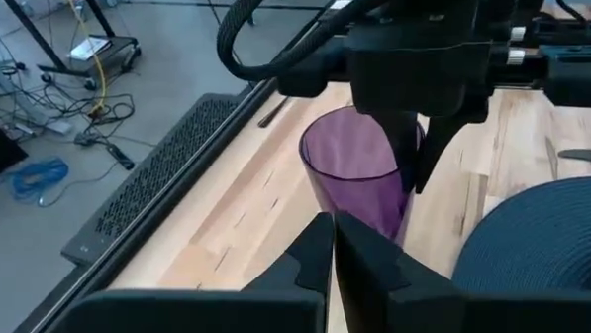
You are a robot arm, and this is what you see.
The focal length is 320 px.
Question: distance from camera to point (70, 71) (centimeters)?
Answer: The depth is 251.6 centimeters.

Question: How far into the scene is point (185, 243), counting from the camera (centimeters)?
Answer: About 39.2 centimeters from the camera.

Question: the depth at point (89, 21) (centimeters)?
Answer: Somewhere near 322.8 centimeters.

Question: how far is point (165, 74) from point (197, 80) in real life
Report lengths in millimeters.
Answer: That's roughly 339 millimeters.

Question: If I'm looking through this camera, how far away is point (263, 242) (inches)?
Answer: Its depth is about 14.7 inches.

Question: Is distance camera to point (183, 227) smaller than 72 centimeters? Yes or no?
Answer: Yes

